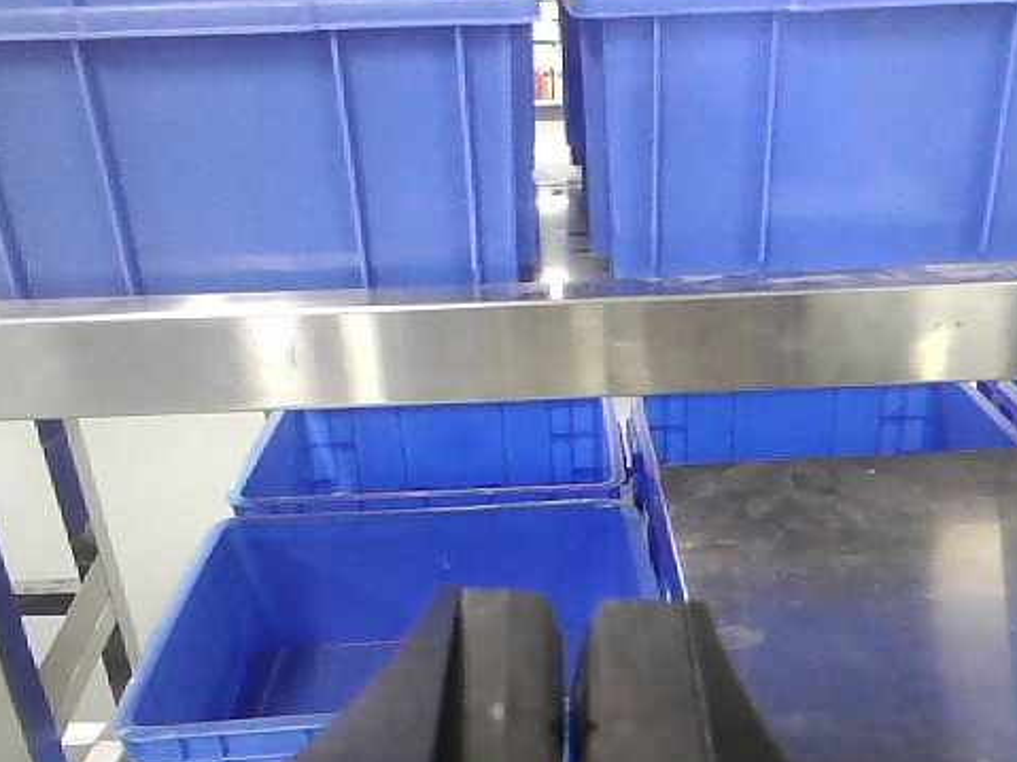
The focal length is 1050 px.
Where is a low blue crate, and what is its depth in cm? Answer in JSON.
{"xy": [294, 608], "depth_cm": 108.6}
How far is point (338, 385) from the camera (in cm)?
59.1
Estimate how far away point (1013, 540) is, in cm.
52.5
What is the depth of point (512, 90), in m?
0.575
